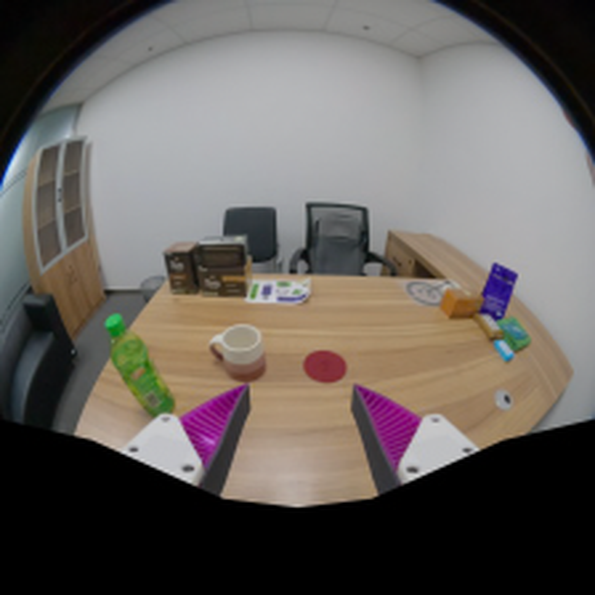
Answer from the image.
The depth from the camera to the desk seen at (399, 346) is 20.0 inches.
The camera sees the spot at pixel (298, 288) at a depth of 28.9 inches.
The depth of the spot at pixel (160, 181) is 58.4 inches.
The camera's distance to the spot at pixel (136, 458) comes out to 2.0 inches.
